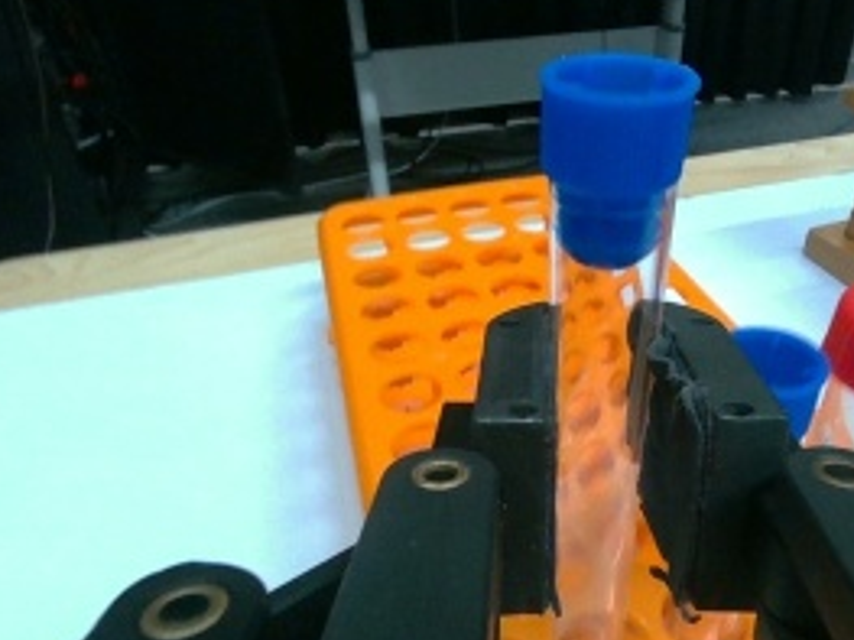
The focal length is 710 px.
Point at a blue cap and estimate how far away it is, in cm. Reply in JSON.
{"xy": [615, 95], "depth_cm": 5.9}
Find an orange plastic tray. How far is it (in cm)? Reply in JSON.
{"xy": [433, 255], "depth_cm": 26.8}
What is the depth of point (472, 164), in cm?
202.6
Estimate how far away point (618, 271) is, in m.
0.07
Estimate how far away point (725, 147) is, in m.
2.14
